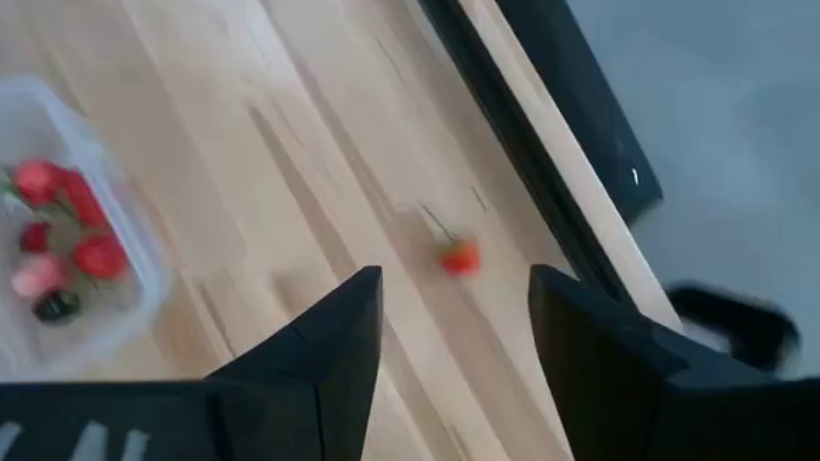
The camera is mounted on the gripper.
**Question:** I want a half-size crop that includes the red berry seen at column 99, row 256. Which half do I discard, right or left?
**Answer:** right

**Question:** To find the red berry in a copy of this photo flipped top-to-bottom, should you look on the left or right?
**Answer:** left

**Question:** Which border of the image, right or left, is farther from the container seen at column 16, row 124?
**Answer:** right

